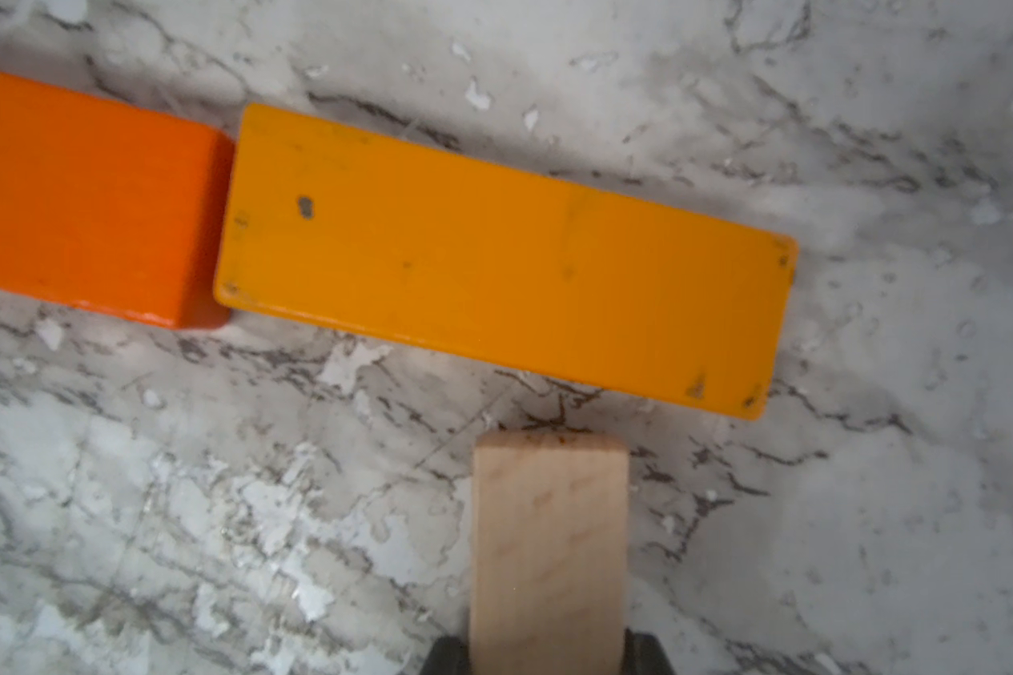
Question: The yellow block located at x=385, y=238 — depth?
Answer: Around 8.1 centimeters.

